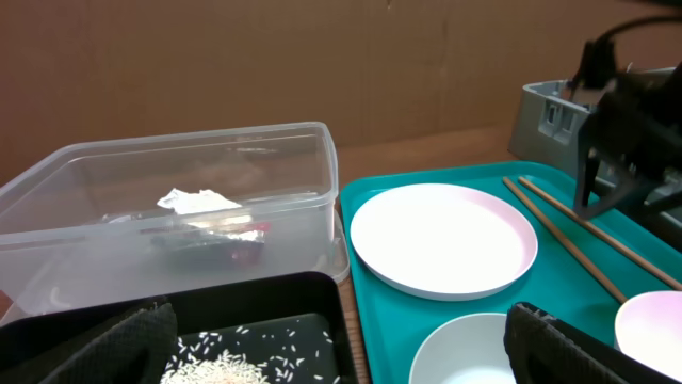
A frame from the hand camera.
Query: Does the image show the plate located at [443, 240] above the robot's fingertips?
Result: Yes.
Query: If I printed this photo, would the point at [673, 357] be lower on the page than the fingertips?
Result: Yes.
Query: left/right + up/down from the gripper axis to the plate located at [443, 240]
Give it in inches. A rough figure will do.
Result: It's 4 in to the right and 5 in down.
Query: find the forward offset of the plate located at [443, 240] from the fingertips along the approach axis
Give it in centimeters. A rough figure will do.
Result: It's 24 cm.
